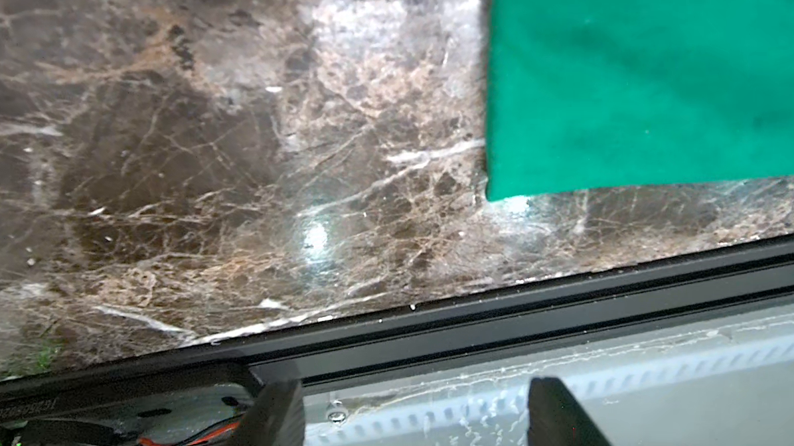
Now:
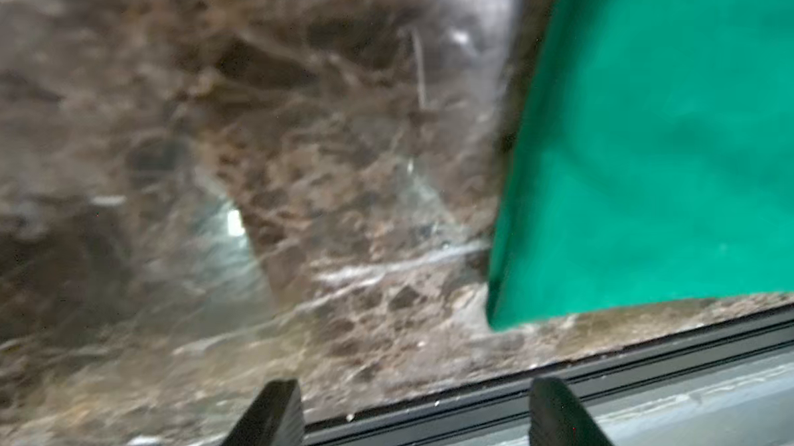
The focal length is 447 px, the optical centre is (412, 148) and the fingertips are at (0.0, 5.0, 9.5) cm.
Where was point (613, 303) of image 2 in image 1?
[580, 186]
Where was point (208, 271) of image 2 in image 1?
[321, 146]
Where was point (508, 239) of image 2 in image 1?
[489, 118]
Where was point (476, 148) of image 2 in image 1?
[478, 59]
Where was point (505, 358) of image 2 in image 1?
[532, 261]
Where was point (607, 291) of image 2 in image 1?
[569, 171]
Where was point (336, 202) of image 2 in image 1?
[395, 96]
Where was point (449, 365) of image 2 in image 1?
[485, 261]
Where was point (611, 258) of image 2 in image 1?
[564, 139]
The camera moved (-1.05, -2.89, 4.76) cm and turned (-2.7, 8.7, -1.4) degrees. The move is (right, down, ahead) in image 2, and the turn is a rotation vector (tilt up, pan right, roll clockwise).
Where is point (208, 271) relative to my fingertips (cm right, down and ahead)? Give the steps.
Same point in image 1: (321, 146)
Lens distortion: small
Corrected for the turn = (321, 146) rotated by (2.7, -8.7, 1.4) degrees = (248, 121)
Disparity in y = 121 - 271 = -150 px
Pixels from centre = 121 - 148 = -27 px
Depth = (focal length * move down - pixels from centre * move ahead) / disparity = (447 * (-2.89) - (-27) * 4.76) / (-150) = (-1291.83 - (-128.52)) / (-150) = -1163.31 / (-150) = 7.8 cm
Right of the camera = (x - centre x) * depth / focal length = (208 - 412) * 7.8 / 447 = -3.6 cm
Down from the camera = (y - centre y) * depth / focal length = (271 - 148) * 7.8 / 447 = 2.1 cm
Offset = (right, down, depth) - fingertips = (-3.6, 2.1, 7.8) - (0.0, 5.0, 9.5) = (-3.6, -2.9, -1.7) cm
Between the fingers? no
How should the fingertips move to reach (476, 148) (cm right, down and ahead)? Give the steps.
Same point in image 1: (478, 59)
Lens distortion: small
Corrected for the turn = (478, 59) rotated by (2.7, -8.7, 1.4) degrees = (412, 39)
Disparity in y = 39 - 148 = -109 px
Pixels from centre = 39 - 148 = -109 px
Depth = (focal length * move down - pixels from centre * move ahead) / disparity = (447 * (-2.89) - (-109) * 4.76) / (-109) = (-1291.83 - (-518.84)) / (-109) = -772.99 / (-109) = 7.1 cm
Right of the camera = (x - centre x) * depth / focal length = (476 - 412) * 7.1 / 447 = 1.0 cm
Down from the camera = (y - centre y) * depth / focal length = (148 - 148) * 7.1 / 447 = 0.0 cm
Offset = (right, down, depth) - fingertips = (1.0, 0.0, 7.1) - (0.0, 5.0, 9.5) = (1.0, -5.0, -2.4) cm
Between the fingers? no
